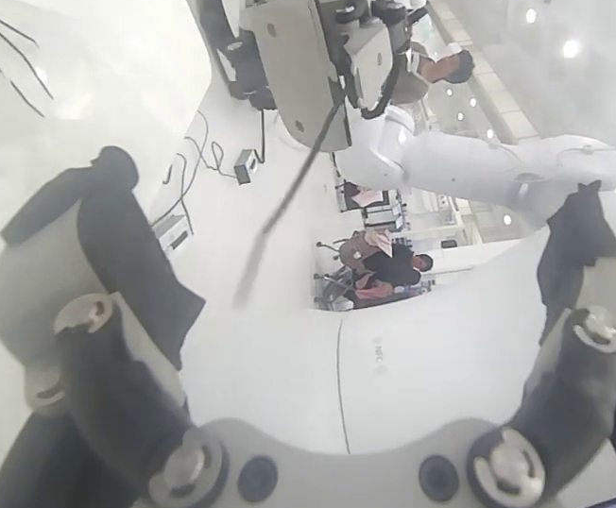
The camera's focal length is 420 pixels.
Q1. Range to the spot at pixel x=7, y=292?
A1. 0.09 m

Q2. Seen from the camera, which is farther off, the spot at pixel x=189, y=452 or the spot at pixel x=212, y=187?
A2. the spot at pixel x=212, y=187

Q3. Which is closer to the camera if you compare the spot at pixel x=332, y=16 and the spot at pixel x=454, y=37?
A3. the spot at pixel x=332, y=16

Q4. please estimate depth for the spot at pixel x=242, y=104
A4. 2.45 m

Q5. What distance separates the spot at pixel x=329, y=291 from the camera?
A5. 4.13 m

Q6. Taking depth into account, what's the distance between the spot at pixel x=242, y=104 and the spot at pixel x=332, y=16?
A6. 2.44 m

